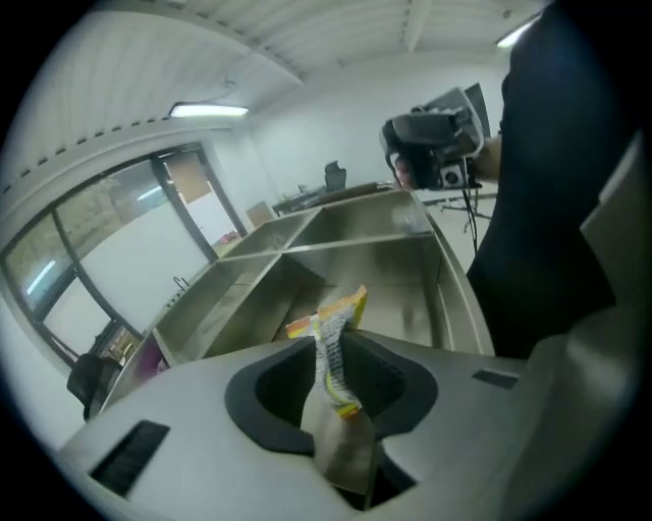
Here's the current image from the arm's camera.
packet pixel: (332, 324)
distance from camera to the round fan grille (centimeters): no round fan grille in this image
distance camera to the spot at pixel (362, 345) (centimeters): 7.5
